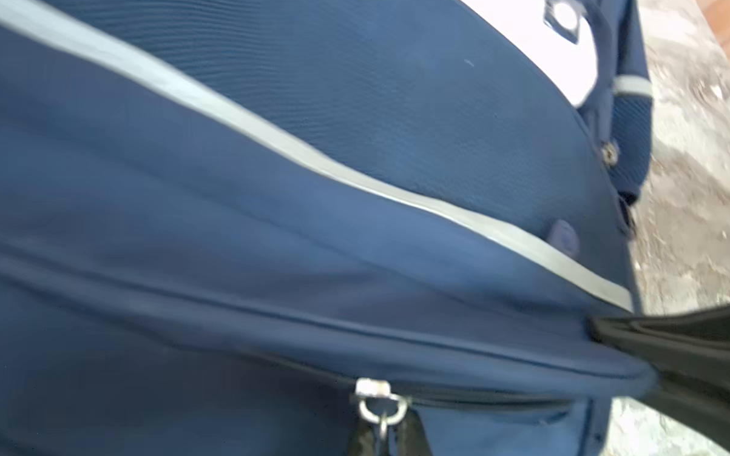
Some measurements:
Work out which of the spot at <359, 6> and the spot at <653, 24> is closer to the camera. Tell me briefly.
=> I'd say the spot at <359, 6>.
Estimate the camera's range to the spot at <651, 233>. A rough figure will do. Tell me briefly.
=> Depth: 35 cm.
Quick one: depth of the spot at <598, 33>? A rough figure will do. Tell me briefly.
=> I'd say 22 cm.
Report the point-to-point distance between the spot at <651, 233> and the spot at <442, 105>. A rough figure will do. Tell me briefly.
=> Roughly 31 cm in a straight line.
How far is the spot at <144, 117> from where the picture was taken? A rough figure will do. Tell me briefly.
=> 10 cm or so.
